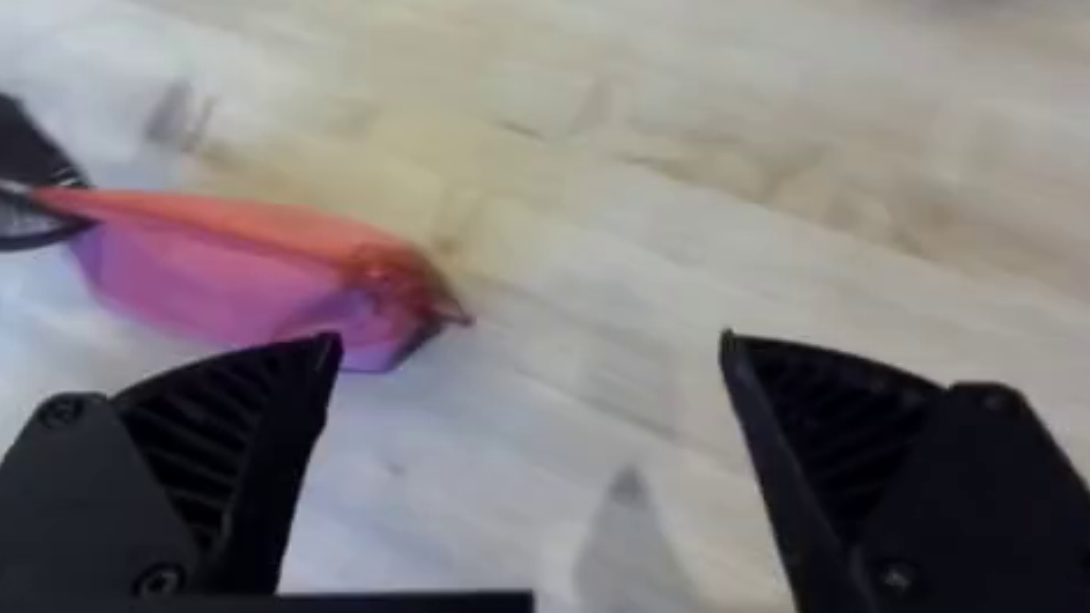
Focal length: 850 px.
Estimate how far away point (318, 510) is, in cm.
46.8
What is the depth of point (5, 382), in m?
0.55
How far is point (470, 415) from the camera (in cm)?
46.1
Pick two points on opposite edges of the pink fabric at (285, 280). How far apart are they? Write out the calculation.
Real size ~ 23.0 cm
Opposite edges: (76, 241), (467, 315)
Apparent size = sqrt((467 - 76)**2 + (315 - 241)**2) = 398 px
